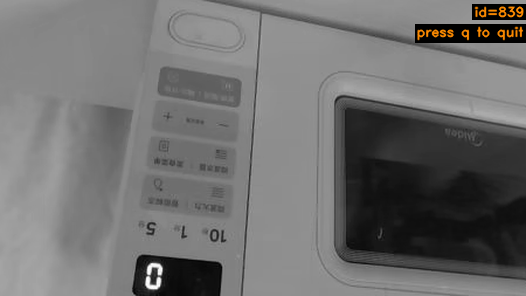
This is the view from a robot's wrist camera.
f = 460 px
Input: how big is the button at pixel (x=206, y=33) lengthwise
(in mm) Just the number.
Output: 58
